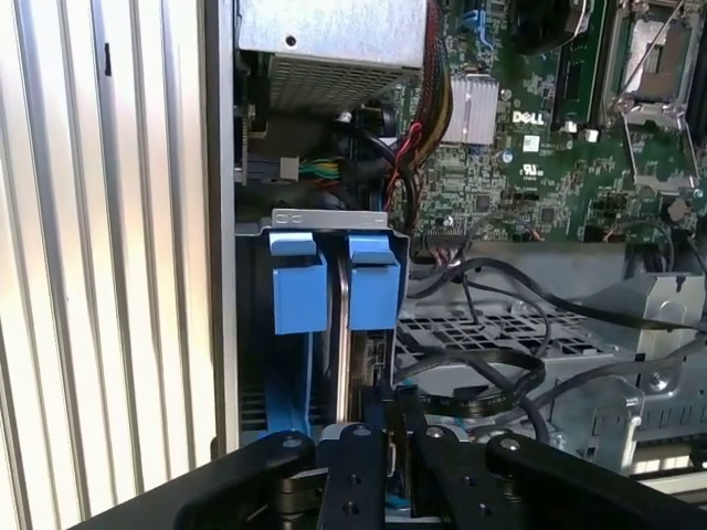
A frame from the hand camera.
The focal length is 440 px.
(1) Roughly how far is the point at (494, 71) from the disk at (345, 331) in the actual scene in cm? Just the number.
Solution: 23.0
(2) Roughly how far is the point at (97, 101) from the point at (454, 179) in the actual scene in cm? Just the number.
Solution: 24.1
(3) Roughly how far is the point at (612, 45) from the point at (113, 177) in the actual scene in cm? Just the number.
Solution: 36.5
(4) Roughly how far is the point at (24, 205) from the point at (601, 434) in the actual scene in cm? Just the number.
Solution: 36.8
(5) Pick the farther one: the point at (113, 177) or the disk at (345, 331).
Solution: point at (113, 177)
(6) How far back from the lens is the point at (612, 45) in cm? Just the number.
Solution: 31.8
